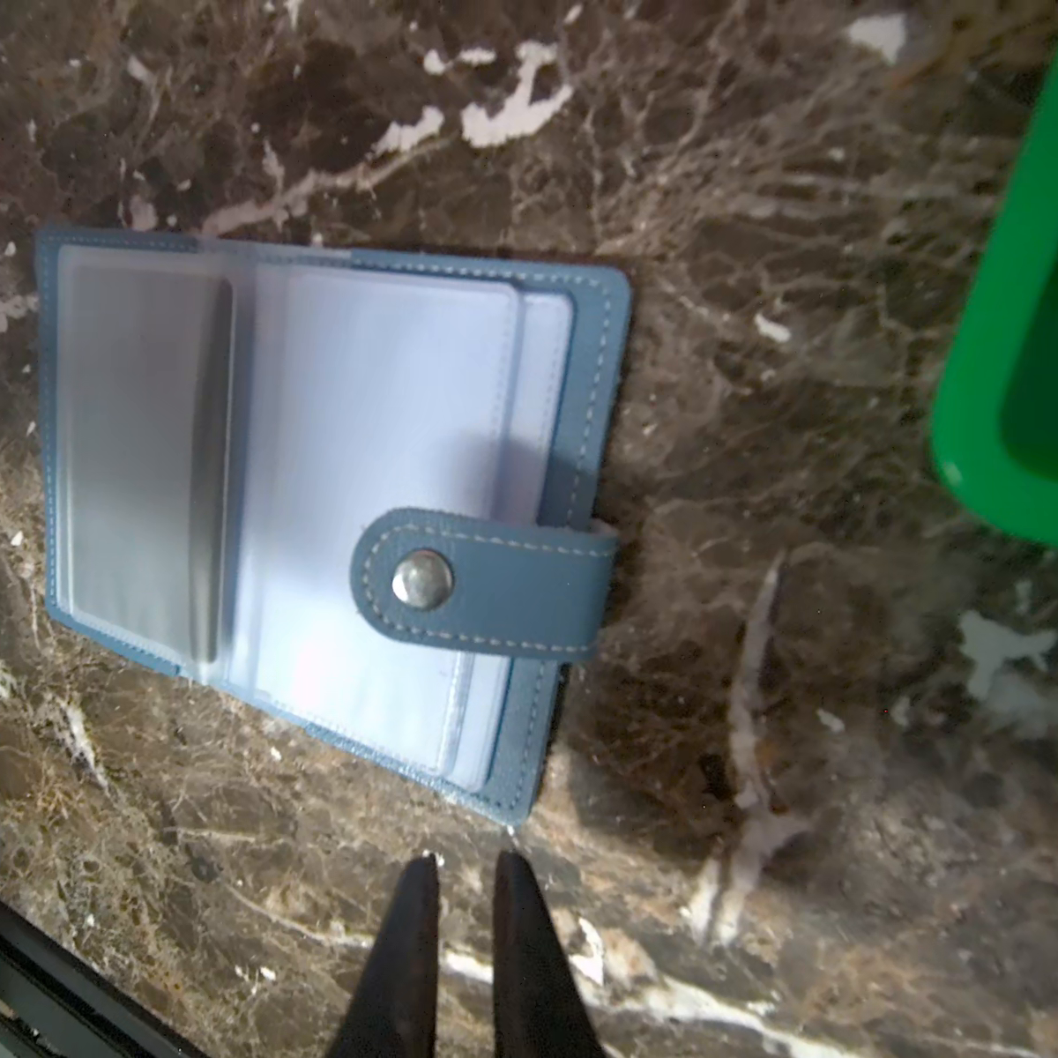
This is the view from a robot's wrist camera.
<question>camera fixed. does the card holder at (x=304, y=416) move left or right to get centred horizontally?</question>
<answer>right</answer>
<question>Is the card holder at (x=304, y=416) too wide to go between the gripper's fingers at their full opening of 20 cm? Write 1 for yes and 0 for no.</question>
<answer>0</answer>
